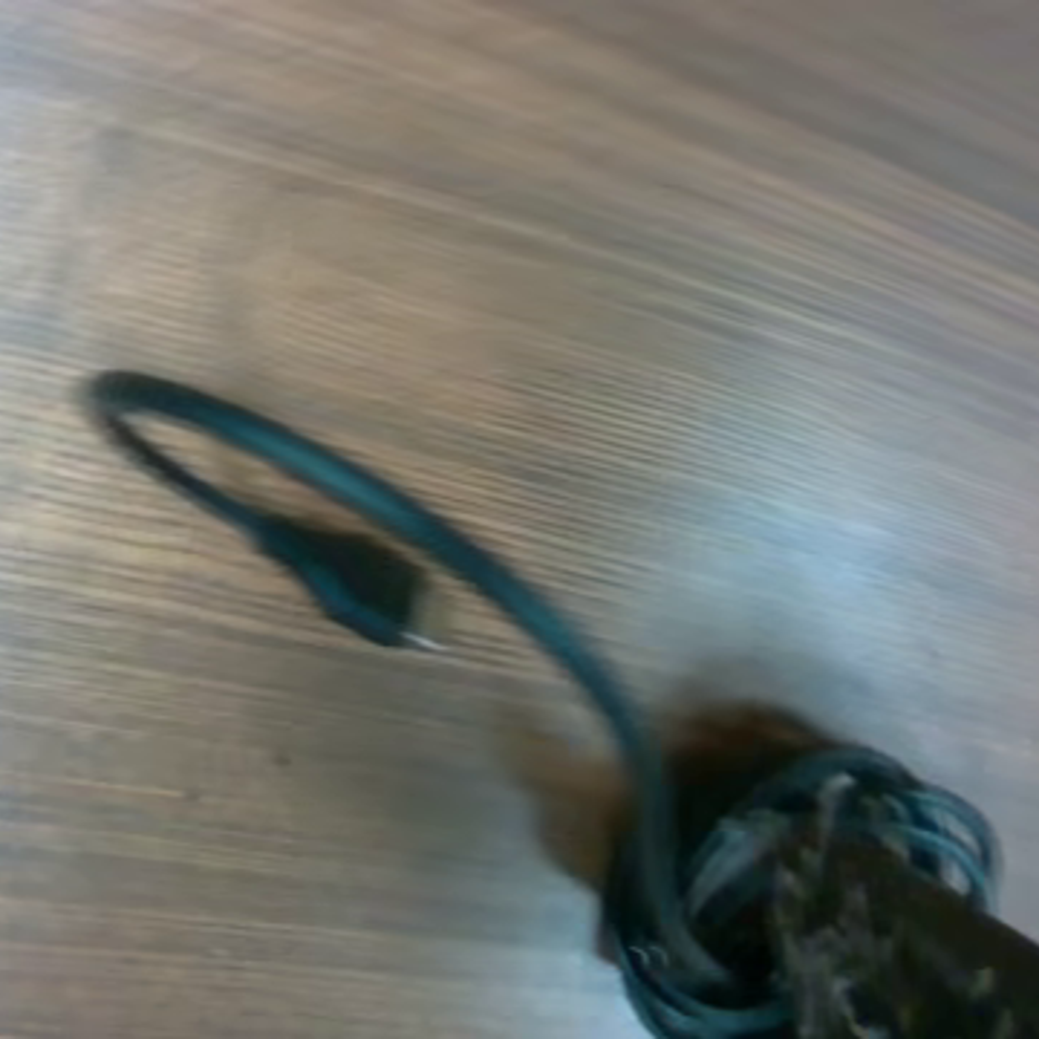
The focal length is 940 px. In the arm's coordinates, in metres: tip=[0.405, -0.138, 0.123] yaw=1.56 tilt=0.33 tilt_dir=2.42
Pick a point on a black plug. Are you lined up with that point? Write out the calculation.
Black plug: pixel (367, 581)
Where the gripper would land: (257, 550)
Error right in the picture ≈ 0.027 m
Error up in the picture ≈ -0.009 m
Picture right, in the arm's axes = (cos(yaw), sin(yaw)) = (cos(1.56), sin(1.56)) = (0.011, 1.000)
Picture up, in the arm's axes = (-sin(yaw), cos(yaw)) = (-1.000, 0.011)
Move = error right × picture right + error up × picture up = 0.027 × (0.011, 1.000) + (-0.009) × (-1.000, 0.011) = (0.009, 0.027) m
Target = tip + move = (0.405, -0.138) + (0.009, 0.027) = (0.414, -0.111) m
Length of the move = √(0.009² + 0.027²) = 0.028 m
Lined up (within 0.02 m)? 0.028 ≥ 0.02, so no
